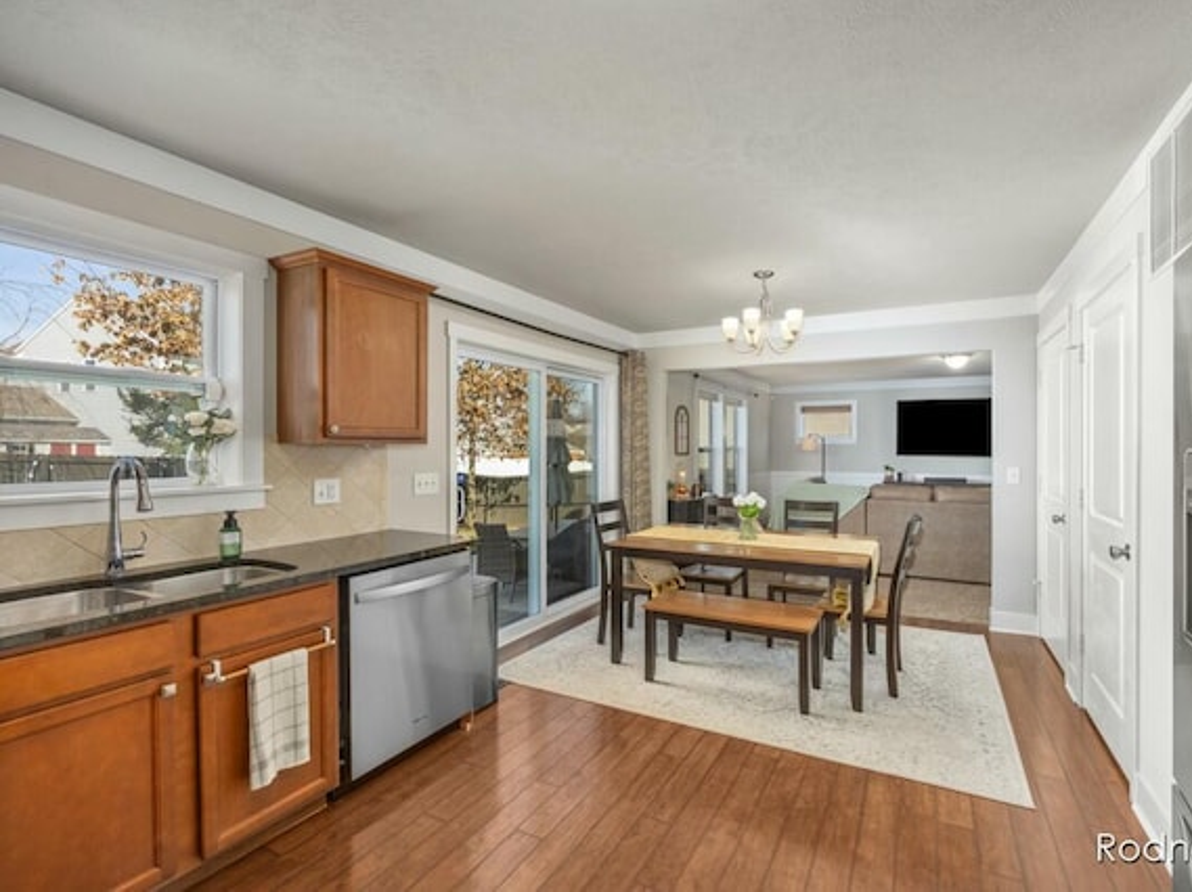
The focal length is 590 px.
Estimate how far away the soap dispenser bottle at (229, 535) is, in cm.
237.1
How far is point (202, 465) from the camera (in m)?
2.504
